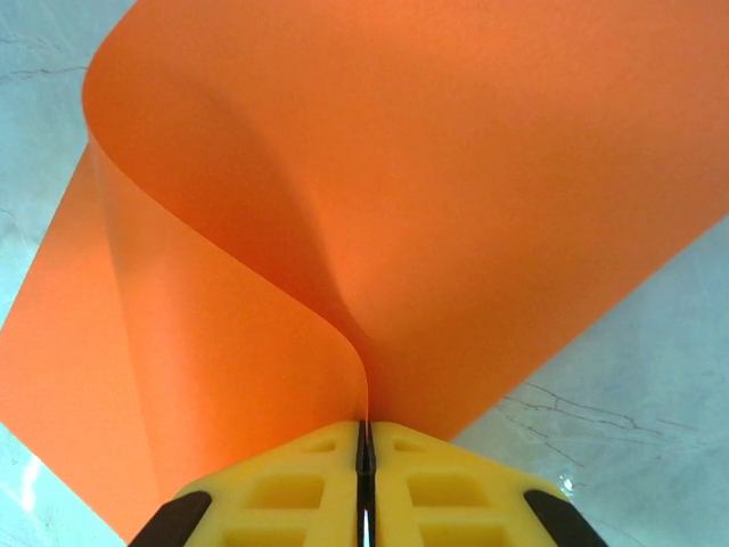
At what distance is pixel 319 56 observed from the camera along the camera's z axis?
77mm

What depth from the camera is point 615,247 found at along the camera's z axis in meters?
0.071

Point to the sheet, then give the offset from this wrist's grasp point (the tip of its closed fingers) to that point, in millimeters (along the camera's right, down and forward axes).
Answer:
(399,205), offset (6, -47, -14)

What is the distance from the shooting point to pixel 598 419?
0.079 meters

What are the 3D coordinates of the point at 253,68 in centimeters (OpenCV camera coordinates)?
(-1.9, -3.7, 8.1)

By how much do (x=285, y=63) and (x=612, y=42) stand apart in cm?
5.2

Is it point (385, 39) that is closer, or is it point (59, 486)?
point (385, 39)

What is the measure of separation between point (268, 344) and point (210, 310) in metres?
0.015

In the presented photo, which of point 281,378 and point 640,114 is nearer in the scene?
point 640,114

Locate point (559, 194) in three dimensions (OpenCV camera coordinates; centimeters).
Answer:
(3.2, -1.3, 7.1)

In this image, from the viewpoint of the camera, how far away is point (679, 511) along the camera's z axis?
7.9 cm

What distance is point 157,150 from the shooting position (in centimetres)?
9.0

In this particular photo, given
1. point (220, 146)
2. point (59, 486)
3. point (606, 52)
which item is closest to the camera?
point (606, 52)

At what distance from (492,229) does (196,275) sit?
60mm

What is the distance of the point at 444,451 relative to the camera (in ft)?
0.242

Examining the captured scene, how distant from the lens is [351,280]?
85mm

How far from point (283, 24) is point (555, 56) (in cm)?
4.5

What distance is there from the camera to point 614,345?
0.075 m
